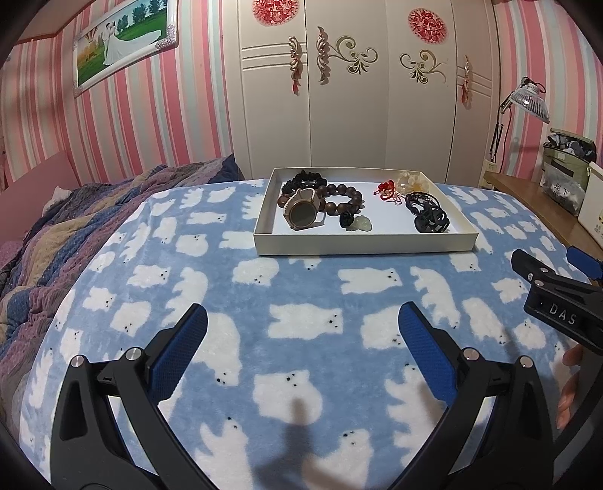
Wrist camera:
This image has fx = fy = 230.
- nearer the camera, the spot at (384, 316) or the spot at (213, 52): The spot at (384, 316).
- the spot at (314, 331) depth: 21.3 centimetres.
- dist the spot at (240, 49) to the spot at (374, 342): 121.2 centimetres.
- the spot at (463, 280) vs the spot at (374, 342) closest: The spot at (374, 342).
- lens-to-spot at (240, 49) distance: 79.3 centimetres.
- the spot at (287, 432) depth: 13.4 centimetres.
